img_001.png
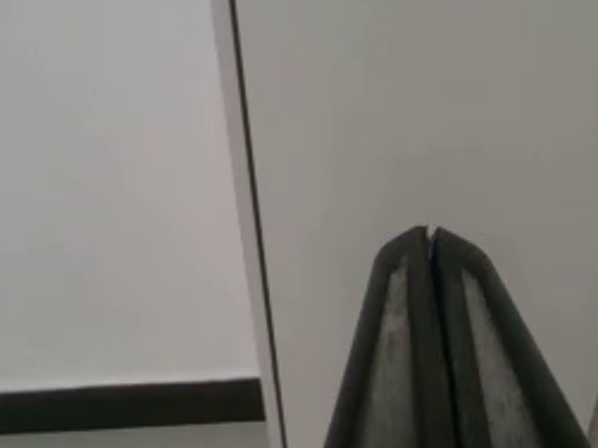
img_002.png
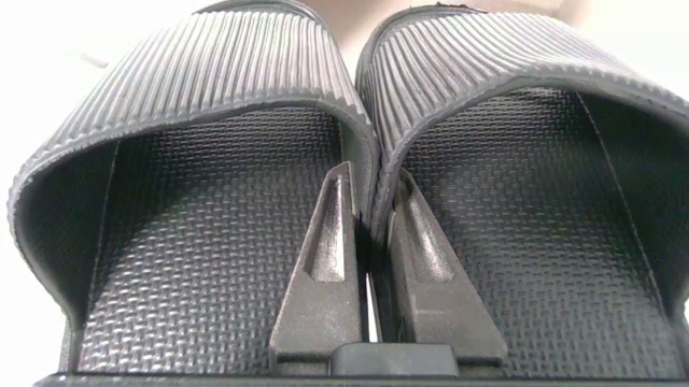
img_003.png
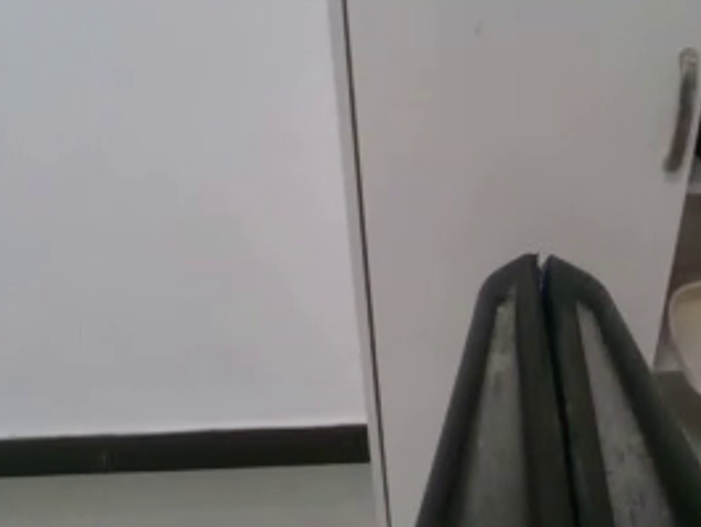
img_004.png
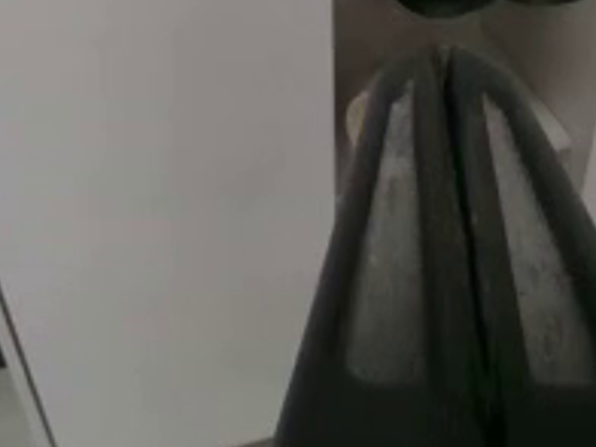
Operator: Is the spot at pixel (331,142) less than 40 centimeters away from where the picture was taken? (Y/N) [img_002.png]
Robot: Y.
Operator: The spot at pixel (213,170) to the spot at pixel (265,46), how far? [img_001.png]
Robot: About 34.2 centimeters.
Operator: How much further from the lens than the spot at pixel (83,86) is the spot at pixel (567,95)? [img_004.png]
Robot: About 22.6 centimeters.
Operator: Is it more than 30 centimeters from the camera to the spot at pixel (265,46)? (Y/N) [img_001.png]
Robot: Y.
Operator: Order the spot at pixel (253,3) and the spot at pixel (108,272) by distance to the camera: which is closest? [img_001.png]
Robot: The spot at pixel (253,3).
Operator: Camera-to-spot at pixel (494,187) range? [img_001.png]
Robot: About 41.1 centimeters.
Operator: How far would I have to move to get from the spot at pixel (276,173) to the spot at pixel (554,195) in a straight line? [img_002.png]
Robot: About 18.7 centimeters.
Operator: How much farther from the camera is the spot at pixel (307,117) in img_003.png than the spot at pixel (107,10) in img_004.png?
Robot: 31.5 centimeters.
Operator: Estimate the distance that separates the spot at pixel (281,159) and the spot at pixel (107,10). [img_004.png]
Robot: About 15.4 centimeters.
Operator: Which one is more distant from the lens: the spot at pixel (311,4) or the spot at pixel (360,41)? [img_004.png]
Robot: The spot at pixel (360,41).
